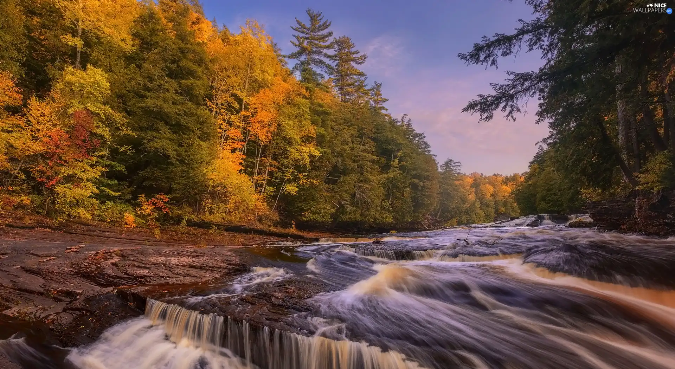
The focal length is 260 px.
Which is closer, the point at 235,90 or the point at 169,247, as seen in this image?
the point at 169,247

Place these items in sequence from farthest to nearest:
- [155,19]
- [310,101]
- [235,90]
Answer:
[310,101] > [235,90] > [155,19]

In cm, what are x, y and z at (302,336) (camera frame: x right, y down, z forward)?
(-46, 199, 338)

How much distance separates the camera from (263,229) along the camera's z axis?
1386 centimetres

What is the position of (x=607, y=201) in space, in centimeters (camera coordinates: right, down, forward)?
(1163, 73, 1109)

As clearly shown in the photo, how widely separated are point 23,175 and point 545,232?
21805 mm

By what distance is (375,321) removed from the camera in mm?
4145

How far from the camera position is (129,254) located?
5.83 meters

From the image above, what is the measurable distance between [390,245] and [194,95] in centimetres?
1300

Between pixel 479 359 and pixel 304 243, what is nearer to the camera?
pixel 479 359

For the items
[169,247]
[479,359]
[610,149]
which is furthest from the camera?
[610,149]

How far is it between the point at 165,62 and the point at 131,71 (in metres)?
1.54

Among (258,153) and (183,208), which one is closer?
(183,208)

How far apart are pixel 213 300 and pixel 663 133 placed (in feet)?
55.9

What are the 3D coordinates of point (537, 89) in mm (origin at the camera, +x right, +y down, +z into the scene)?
(6647, -3180, 8586)

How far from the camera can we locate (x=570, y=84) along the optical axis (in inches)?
306

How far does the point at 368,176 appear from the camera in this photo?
82.4 feet

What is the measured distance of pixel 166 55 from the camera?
1280 centimetres

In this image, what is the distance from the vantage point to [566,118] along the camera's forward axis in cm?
952

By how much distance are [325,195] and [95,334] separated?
17438 millimetres

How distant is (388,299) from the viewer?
17.1 ft

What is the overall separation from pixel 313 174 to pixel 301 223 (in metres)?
4.01

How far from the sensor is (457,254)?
8844mm
